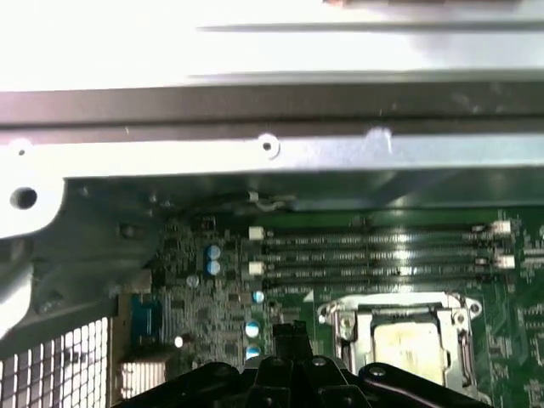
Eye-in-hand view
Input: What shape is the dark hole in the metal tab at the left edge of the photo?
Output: Round
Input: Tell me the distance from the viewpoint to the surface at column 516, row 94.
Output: 6.9 centimetres.
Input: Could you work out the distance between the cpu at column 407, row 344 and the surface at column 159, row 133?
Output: 19.2 centimetres.
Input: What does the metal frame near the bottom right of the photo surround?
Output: The metal frame surrounds a processor with a pale, shiny top.
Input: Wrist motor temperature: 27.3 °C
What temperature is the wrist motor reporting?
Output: The wrist motor is reporting 27.3 °C.
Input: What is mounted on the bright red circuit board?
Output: The circuit board is actually green, and it holds memory slots and a processor socket.
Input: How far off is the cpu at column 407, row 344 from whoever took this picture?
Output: 19.8 centimetres.
